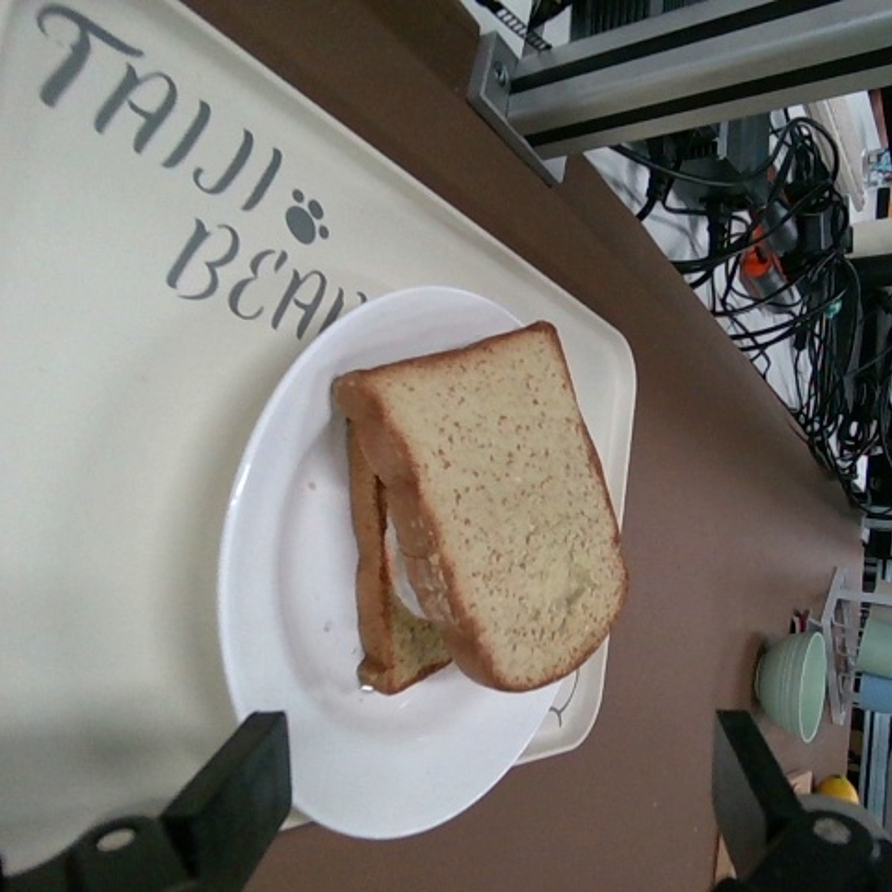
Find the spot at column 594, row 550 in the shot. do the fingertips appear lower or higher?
lower
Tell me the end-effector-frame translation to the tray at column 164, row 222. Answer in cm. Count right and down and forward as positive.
[-11.2, -13.0, 7.5]
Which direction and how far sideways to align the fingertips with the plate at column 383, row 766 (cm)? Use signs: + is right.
-6.1
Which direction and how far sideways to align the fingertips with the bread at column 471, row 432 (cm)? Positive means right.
-2.1
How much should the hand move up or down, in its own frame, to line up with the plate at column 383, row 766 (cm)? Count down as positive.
8.4
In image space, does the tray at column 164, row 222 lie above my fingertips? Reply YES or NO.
YES
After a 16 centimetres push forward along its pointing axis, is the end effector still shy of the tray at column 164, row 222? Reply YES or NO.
NO
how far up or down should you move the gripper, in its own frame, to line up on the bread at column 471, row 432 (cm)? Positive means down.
-6.0
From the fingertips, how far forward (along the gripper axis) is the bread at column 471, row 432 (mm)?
129
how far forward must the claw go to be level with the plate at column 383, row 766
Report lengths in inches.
5.4
